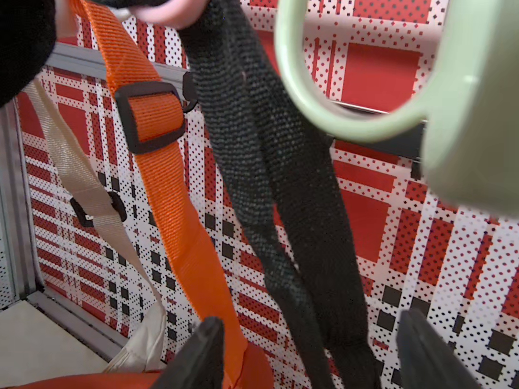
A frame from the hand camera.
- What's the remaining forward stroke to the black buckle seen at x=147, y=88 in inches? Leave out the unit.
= 3.2
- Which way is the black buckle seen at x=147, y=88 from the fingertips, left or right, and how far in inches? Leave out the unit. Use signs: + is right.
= -2.9
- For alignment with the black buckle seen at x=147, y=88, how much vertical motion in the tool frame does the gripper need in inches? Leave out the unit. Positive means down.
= -1.9
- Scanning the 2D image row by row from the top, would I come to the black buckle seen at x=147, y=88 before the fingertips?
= yes
